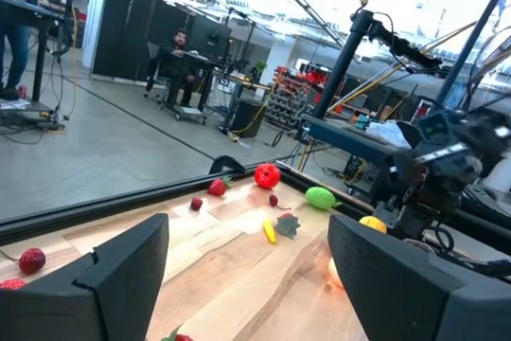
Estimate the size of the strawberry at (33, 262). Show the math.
Physical size ≈ 2.4 cm
Edges: (23, 252), (40, 269)
Size in pixels = √((40 − 23)² + (269 − 252)²) = 24 px
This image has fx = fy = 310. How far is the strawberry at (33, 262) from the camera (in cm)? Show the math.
Distance from the camera = focal length × physical size / size in pixels = 310 × 2.4 / 24 = 31.0 cm
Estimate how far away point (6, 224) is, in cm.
34.4
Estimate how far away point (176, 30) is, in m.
4.268
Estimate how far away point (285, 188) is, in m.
0.766
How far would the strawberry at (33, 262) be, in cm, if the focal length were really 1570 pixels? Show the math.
Distance from the camera = focal length × physical size / size in pixels = 1570 × 2.4 / 24 = 157.0 cm
